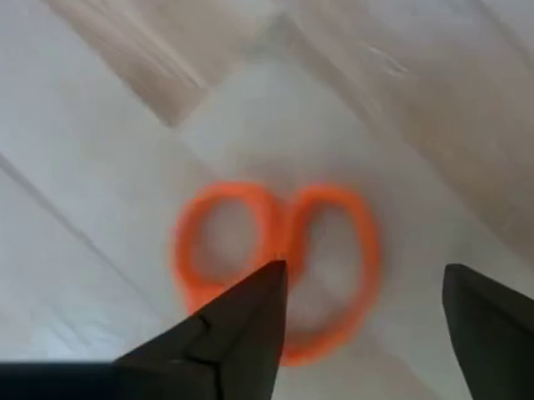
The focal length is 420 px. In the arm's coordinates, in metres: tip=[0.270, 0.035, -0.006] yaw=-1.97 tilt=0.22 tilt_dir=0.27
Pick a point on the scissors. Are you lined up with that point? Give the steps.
Scissors: pixel (280, 218)
Going straight down, the gripper lands at: (369, 268)
Error right in the picture ≈ -0.025 m
Error up in the picture ≈ 0.013 m
Picture right, in the arm's axes = (cos(yaw), sin(yaw)) = (cos(-1.97), sin(-1.97)) = (-0.389, -0.921)
Picture up, in the arm's axes = (-sin(yaw), cos(yaw)) = (0.921, -0.389)
Move = error right * picture right + error up * picture up = -0.025 * (-0.389, -0.921) + 0.013 * (0.921, -0.389) = (0.022, 0.018) m
Goal = tip + move = (0.270, 0.035) + (0.022, 0.018) = (0.292, 0.053) m
Length of the move = sqrt(0.022^2 + 0.018^2) = 0.028 m
Lined up (within 0.02 m)? 0.028 >= 0.02, so no
